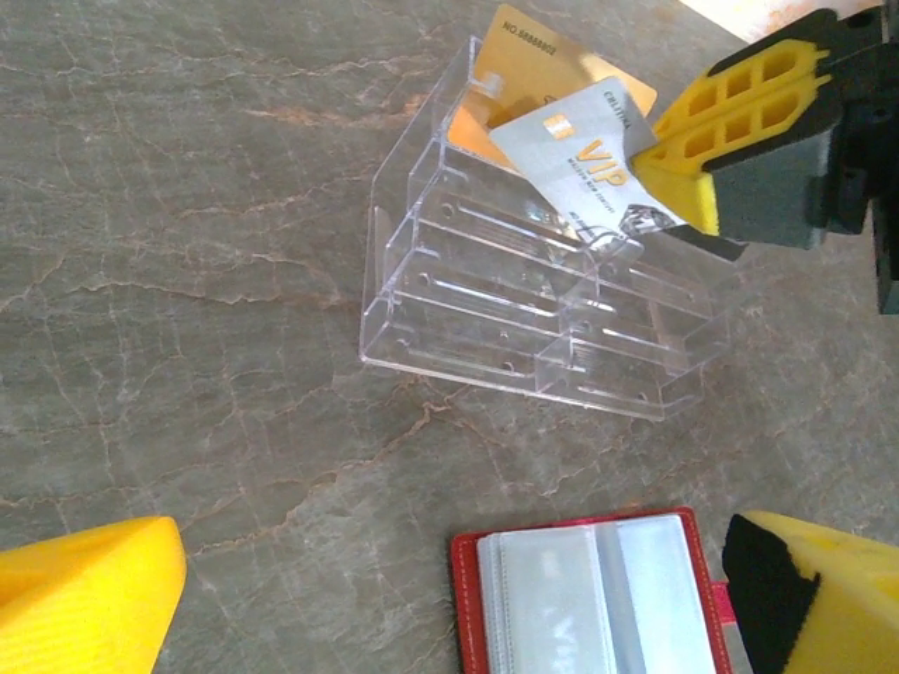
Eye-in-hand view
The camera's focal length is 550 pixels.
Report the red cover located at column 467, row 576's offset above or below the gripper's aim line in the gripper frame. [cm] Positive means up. -11.8
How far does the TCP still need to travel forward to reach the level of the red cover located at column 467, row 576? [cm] 9.5
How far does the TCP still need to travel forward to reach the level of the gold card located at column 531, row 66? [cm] 17.9
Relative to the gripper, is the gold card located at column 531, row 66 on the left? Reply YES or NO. NO
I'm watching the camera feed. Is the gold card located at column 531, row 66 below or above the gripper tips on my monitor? above
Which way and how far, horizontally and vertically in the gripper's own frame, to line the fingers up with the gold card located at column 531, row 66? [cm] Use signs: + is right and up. 3.2, 7.4
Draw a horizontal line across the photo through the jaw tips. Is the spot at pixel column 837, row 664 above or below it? below
